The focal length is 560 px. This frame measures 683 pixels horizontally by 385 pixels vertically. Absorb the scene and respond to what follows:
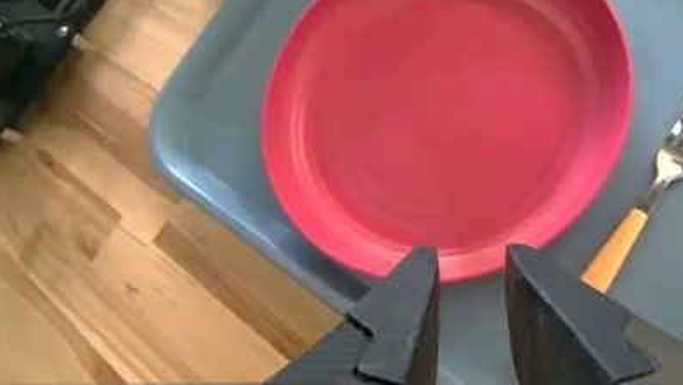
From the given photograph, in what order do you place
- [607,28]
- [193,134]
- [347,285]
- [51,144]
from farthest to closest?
[51,144]
[193,134]
[347,285]
[607,28]

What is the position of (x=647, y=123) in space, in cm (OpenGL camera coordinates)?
(19.5, 4.3, -33.4)

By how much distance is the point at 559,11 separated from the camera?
36.1cm

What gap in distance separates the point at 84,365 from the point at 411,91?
0.324m

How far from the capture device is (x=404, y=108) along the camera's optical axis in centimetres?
40.2

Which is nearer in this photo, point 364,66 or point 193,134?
point 364,66

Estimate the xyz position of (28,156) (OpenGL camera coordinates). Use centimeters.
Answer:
(-28.3, 3.3, -55.9)

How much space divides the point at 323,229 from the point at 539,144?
152 millimetres

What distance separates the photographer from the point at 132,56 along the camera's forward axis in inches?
21.46

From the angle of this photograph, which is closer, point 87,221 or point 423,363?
point 423,363

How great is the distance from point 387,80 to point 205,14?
0.671 ft

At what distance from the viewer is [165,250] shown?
464mm

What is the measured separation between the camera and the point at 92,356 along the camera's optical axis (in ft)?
1.518

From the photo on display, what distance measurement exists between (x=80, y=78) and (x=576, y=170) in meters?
0.460

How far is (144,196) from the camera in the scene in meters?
0.489

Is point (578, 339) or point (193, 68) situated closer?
point (578, 339)

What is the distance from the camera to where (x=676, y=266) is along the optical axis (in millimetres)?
306

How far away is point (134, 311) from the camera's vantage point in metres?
0.460

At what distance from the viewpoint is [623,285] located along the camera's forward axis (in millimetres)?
316

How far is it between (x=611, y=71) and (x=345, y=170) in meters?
0.190

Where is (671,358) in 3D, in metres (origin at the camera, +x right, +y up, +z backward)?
(0.038, -0.019, -0.060)

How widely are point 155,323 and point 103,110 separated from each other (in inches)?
8.20

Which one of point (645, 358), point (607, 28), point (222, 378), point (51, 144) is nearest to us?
point (645, 358)
